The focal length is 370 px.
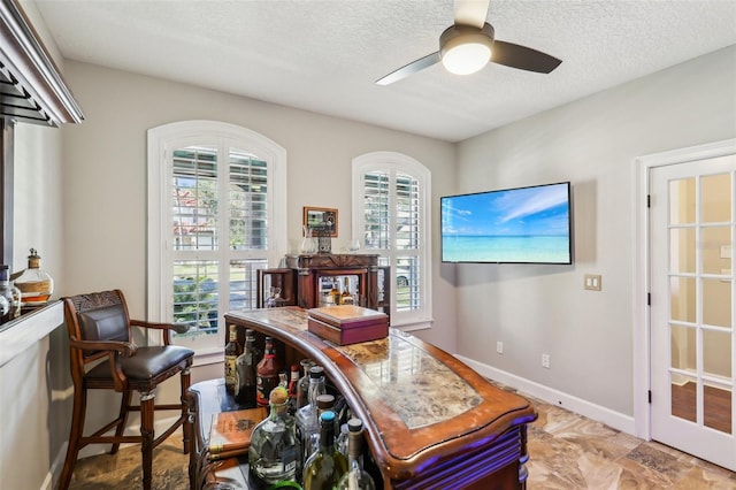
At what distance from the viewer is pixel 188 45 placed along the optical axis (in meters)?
2.35

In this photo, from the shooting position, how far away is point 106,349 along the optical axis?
2.08m

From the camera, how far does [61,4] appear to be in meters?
1.95

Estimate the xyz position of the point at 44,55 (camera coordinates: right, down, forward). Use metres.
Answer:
(-0.94, -0.55, 1.06)

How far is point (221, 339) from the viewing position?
3.04 m

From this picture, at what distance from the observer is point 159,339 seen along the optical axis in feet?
9.21

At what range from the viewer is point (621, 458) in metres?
2.54

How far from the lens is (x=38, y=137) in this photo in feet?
6.64

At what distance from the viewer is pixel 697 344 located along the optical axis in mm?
2531

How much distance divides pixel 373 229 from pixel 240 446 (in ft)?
9.66

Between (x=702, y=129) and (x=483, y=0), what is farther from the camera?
(x=702, y=129)

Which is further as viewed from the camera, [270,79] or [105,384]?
[270,79]

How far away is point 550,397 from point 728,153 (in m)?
2.37

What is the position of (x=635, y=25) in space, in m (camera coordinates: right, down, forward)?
(1.57, -1.28, 2.14)

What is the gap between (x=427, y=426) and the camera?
0.74 metres

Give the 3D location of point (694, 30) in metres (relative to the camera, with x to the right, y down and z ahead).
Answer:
(1.96, -1.29, 2.20)

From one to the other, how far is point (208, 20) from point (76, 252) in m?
1.80

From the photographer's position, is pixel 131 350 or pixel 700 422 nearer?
pixel 131 350

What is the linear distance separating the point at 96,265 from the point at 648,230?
4.06 meters

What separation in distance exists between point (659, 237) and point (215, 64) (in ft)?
11.4

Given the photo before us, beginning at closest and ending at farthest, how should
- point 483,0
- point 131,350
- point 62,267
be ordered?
point 483,0 < point 131,350 < point 62,267

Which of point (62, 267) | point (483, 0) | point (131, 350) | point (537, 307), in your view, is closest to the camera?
point (483, 0)

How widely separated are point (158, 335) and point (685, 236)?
394cm
